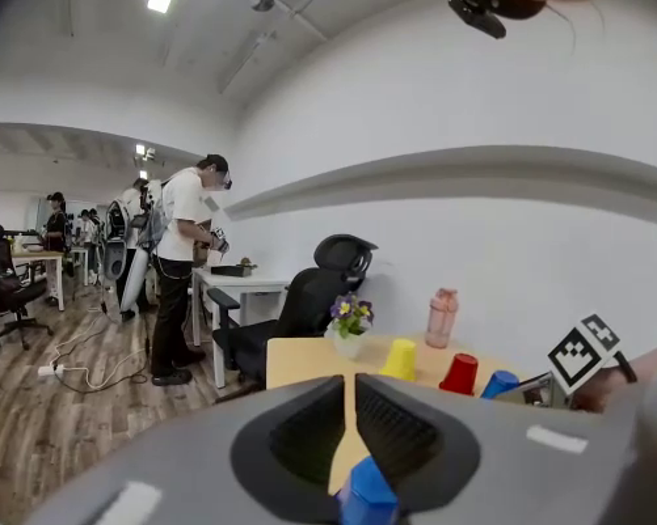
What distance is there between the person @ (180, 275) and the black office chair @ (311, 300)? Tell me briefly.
Somewhere around 0.948 meters.
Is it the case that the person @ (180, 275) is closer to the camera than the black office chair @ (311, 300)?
No
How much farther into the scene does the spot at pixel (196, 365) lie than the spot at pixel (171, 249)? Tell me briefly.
About 0.271 meters.
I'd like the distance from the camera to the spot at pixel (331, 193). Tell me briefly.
Maybe 1.316 meters.
